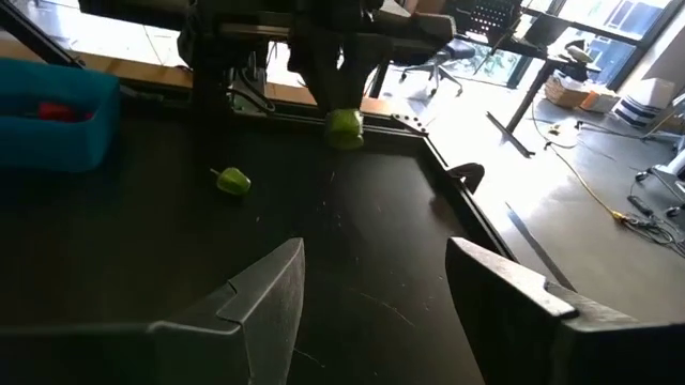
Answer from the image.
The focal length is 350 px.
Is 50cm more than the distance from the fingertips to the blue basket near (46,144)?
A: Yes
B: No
A: Yes
